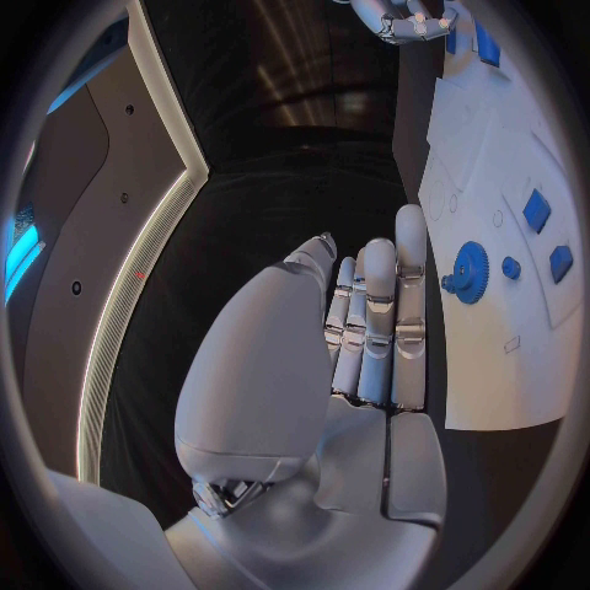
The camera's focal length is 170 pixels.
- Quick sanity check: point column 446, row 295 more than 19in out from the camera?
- no
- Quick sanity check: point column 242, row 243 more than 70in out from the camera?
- no
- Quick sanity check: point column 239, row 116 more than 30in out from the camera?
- yes
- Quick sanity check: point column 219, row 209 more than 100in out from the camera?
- no
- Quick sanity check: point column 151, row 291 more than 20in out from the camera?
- yes
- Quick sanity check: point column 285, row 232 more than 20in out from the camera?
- yes
